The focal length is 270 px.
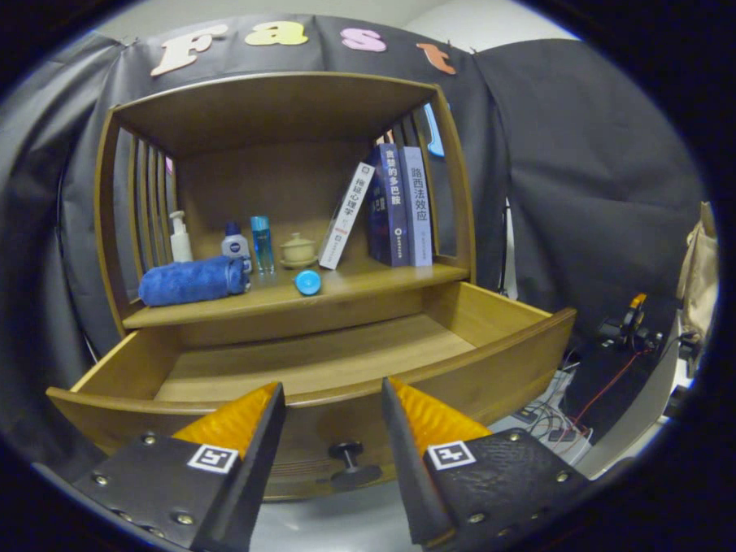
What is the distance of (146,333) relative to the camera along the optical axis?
0.278 metres

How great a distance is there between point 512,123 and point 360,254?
1054mm

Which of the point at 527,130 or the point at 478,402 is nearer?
the point at 478,402

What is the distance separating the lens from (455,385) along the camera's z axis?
179 millimetres

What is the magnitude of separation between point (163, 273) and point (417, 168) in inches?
18.26

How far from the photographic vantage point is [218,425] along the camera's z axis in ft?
0.277

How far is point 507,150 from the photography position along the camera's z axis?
3.106 feet

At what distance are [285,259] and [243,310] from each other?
11.11 inches

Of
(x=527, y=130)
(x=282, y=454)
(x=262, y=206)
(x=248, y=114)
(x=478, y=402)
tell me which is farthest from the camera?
(x=527, y=130)

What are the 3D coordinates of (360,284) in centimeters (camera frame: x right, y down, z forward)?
(-1.0, 1.3, 36.8)

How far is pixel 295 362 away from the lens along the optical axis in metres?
0.364

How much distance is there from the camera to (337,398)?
14.3 centimetres

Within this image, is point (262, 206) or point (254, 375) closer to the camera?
point (254, 375)

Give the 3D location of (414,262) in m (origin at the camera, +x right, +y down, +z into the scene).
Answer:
(0.082, -0.028, 0.463)

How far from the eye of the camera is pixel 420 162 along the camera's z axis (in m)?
0.434

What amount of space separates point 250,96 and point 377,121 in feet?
0.972

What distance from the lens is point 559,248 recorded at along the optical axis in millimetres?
865

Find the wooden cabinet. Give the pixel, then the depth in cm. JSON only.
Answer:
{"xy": [285, 191], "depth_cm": 61.1}
